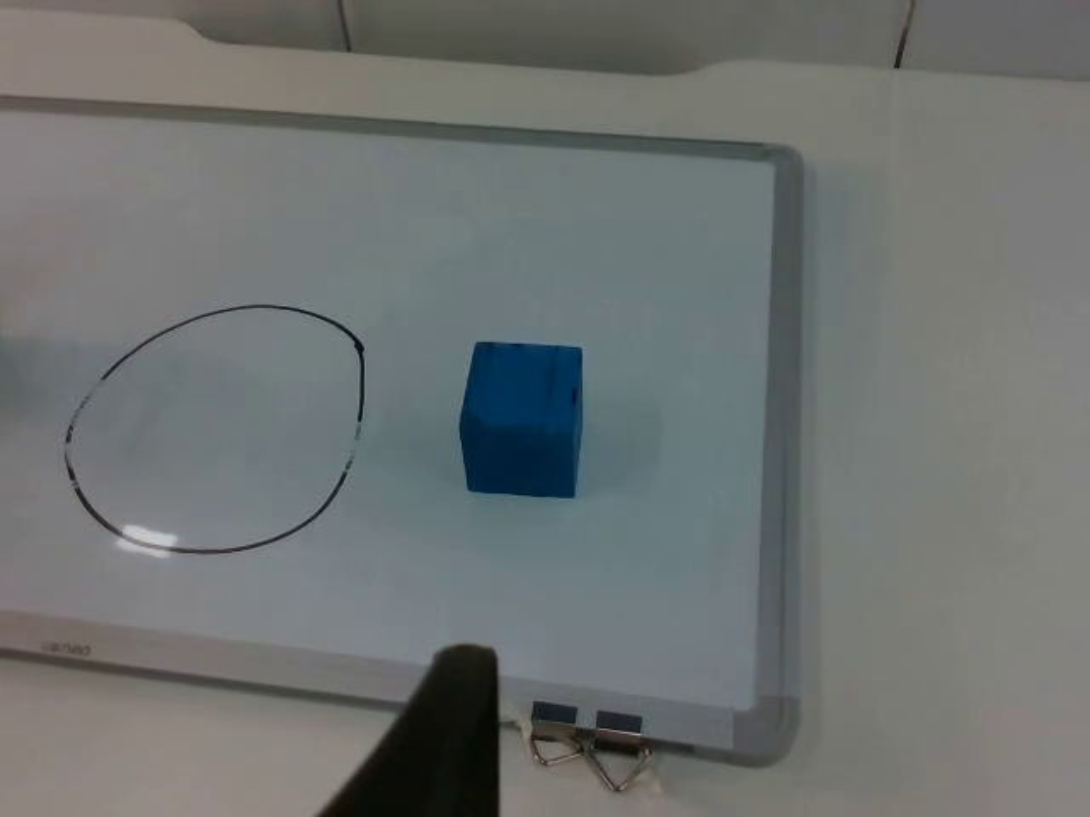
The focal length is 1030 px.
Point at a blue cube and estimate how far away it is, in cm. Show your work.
Location: (520, 426)
Edges: (517, 493), (525, 344)
Size in the image = √((525 - 517)² + (493 - 344)²) = 149 px
Actual size ≈ 6.6 cm
Distance from the camera = focal length × actual size / size in the image = 1030 × 6.6 / 149 = 45.6 cm
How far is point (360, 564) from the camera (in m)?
0.448
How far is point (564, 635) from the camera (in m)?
0.422
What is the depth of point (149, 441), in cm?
49.6
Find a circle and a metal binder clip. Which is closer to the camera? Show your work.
Circle: at (213, 441), depth ≈ 49.5 cm
Metal binder clip: at (550, 719), depth ≈ 39.4 cm
Comparison: 39.4 < 49.5
Answer: metal binder clip
